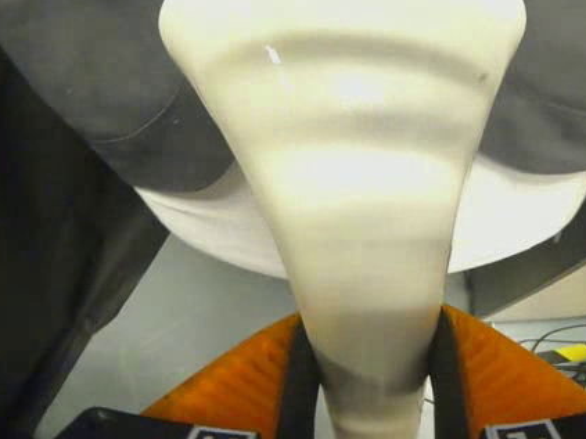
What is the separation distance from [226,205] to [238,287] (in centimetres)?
93.1

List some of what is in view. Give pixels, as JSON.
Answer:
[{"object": "cream-white garment steamer", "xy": [348, 132]}]

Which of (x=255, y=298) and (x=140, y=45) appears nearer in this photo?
(x=140, y=45)

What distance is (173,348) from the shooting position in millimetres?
1243

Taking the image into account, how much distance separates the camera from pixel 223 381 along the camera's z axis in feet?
0.359

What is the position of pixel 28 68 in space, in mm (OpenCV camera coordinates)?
(-165, -92, 227)

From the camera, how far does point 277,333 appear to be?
14.0cm

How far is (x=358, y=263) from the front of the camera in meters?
0.120

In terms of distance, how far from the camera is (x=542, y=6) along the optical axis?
0.158m

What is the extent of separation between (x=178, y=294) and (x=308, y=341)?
1.203 meters

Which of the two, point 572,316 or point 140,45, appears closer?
point 140,45

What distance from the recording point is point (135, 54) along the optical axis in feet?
0.704

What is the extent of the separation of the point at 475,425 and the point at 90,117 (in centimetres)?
27.1

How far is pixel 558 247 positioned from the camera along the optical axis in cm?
47.1

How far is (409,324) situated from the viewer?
0.124 metres

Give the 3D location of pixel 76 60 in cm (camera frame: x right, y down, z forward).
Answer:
(-12.5, -9.3, 21.9)

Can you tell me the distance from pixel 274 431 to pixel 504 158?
0.231 metres

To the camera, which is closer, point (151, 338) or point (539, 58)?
point (539, 58)
